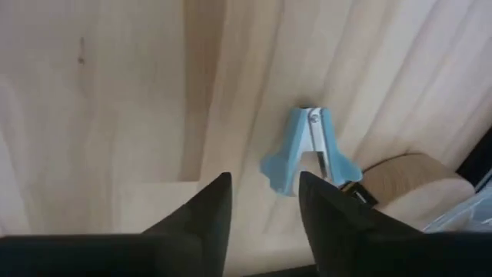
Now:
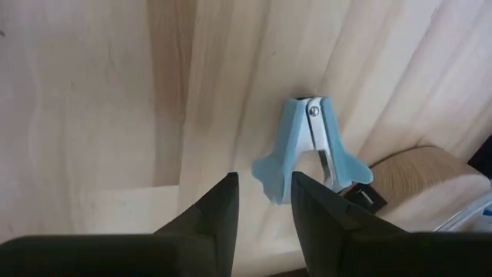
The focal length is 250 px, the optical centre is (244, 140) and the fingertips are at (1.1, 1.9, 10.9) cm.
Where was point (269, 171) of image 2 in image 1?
[275, 168]
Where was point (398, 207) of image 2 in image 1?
[388, 207]
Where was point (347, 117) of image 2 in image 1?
[343, 124]
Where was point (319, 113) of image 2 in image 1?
[319, 120]
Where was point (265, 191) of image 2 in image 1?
[271, 185]
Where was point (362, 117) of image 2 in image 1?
[356, 124]
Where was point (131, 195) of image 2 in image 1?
[158, 189]
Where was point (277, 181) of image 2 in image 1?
[281, 176]
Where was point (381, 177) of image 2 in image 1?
[373, 179]
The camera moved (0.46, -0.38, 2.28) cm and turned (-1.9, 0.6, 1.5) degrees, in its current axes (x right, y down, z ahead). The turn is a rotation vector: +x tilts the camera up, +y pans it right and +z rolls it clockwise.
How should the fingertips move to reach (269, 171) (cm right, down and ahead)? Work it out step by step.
Match in image 1: (275, 168)
Lens distortion: small
With the camera's turn undone = (275, 168) rotated by (1.9, -0.6, -1.5) degrees = (273, 159)
Disparity in y = 159 - 171 = -12 px
Pixels from centre = 159 - 140 = 19 px
Depth = (focal length · move down - pixels from centre · move ahead) / disparity = (250 · (-0.38) - 19 · 2.28) / (-12) = (-95 - 43.32) / (-12) = -138.32 / (-12) = 11.5 cm
Right of the camera = (x - centre x) · depth / focal length = (269 - 244) · 11.5 / 250 = 1.1 cm
Down from the camera = (y - centre y) · depth / focal length = (171 - 140) · 11.5 / 250 = 1.4 cm
From the fingertips = (right, down, depth) - fingertips = (1.1, 1.4, 11.5) - (1.1, 1.9, 10.9) = (0.0, -0.5, 0.6) cm
Is that point where the fingertips would close? maybe
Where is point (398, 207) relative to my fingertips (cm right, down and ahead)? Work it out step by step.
Match in image 1: (388, 207)
Lens distortion: small
With the camera's turn undone = (388, 207) rotated by (1.9, -0.6, -1.5) degrees = (385, 194)
Disparity in x = 385 - 398 = -13 px
Pixels from centre = 385 - 244 = 141 px
Depth = (focal length · move right - pixels from centre · move ahead) / disparity = (250 · 0.46 - 141 · 2.28) / (-13) = (115 - 321.48) / (-13) = -206.48 / (-13) = 15.9 cm
Right of the camera ≈ 10.0 cm
Down from the camera ≈ 4.3 cm
From the fingertips = (right, down, depth) - fingertips = (10.0, 4.3, 15.9) - (1.1, 1.9, 10.9) = (8.9, 2.4, 5.0) cm
Is that point where the fingertips would close? no
